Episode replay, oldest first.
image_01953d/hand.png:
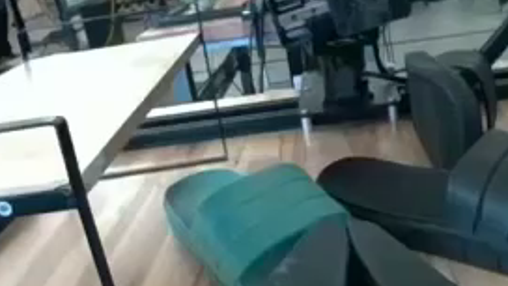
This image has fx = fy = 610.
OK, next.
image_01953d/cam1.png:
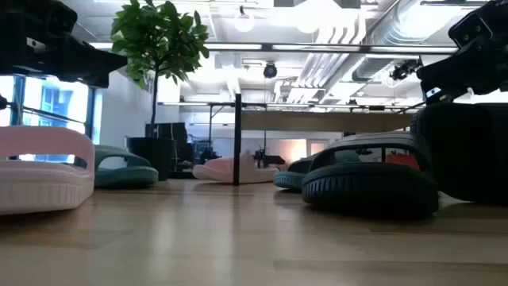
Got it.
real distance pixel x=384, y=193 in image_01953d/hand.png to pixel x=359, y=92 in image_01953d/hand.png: 27.6 cm.
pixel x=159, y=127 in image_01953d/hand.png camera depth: 82.0 cm.
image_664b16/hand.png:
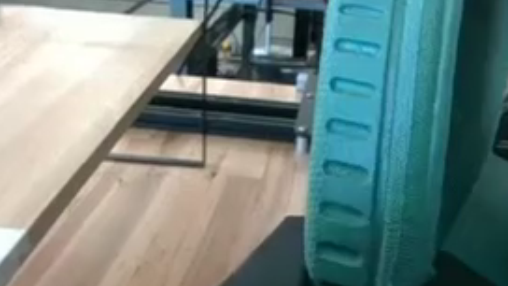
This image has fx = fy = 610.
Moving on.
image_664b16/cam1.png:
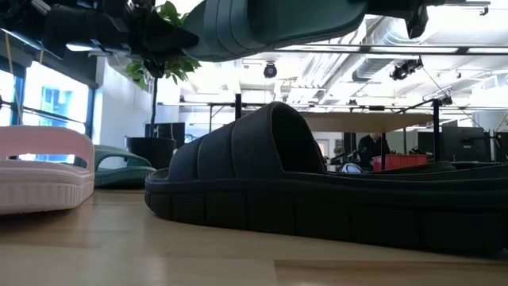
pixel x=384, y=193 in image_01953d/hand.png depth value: 48.9 cm.
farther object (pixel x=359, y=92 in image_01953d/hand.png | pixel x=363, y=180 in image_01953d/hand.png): Pixel x=359, y=92 in image_01953d/hand.png.
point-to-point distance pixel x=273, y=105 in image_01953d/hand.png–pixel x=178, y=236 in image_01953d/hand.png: 34.0 cm.
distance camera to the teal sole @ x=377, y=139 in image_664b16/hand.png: 7.9 cm.
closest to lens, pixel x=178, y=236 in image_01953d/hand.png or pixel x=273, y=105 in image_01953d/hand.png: Pixel x=178, y=236 in image_01953d/hand.png.
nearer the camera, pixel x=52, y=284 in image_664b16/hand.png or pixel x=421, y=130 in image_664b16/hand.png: Pixel x=421, y=130 in image_664b16/hand.png.
